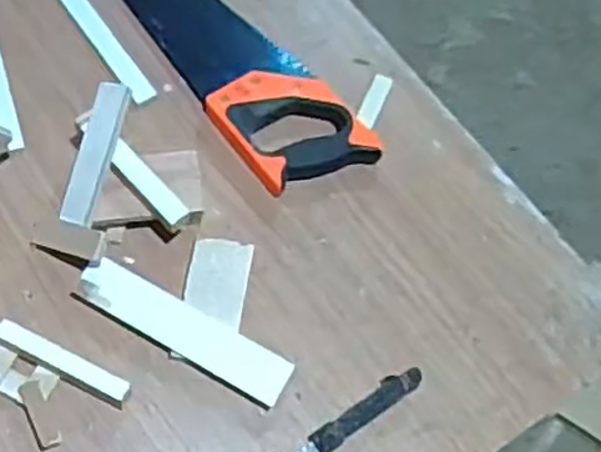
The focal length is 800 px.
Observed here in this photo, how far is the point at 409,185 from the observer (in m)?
0.81

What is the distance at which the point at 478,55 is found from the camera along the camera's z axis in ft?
6.27

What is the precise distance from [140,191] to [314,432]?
264 millimetres

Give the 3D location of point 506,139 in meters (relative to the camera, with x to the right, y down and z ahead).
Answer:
(0.409, -0.167, 1.740)

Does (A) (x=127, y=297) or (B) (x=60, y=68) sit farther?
(B) (x=60, y=68)

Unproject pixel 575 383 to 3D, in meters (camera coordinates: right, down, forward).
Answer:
(0.244, 0.144, 0.751)

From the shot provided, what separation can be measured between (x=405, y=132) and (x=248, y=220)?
18.4 cm

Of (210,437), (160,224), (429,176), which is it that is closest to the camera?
(210,437)

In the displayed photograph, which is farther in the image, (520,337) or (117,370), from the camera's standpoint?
(520,337)

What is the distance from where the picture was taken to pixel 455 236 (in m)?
0.79

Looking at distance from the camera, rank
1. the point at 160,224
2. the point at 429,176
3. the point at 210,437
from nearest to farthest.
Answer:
the point at 210,437
the point at 160,224
the point at 429,176

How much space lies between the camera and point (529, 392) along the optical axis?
2.403 ft

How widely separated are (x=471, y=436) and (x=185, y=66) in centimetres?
44.9

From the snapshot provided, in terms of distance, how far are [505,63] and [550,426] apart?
0.83 metres

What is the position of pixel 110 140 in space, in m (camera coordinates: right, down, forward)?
(-0.170, -0.076, 0.716)

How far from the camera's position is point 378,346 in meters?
0.74

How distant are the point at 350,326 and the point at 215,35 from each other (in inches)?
13.04

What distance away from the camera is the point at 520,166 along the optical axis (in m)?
1.74

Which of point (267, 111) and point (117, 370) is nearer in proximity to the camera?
point (117, 370)

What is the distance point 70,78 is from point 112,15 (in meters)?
0.09

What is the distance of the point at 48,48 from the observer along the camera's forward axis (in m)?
0.82

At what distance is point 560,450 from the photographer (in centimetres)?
147.4

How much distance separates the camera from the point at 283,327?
0.73 metres
